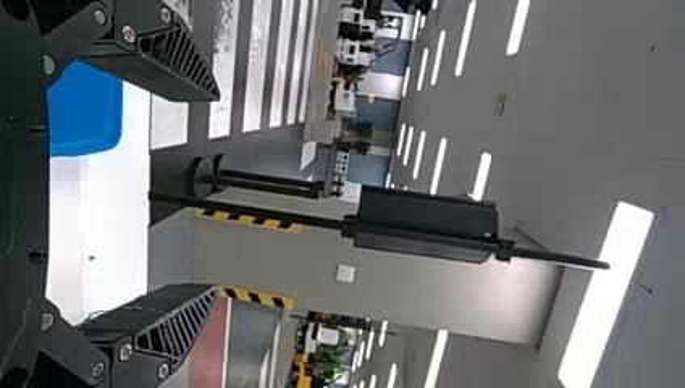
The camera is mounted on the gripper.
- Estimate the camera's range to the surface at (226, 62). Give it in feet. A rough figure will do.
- Depth: 8 feet.
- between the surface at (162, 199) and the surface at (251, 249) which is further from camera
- That's the surface at (251, 249).
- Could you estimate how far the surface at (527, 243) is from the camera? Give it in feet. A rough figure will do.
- About 9 feet from the camera.
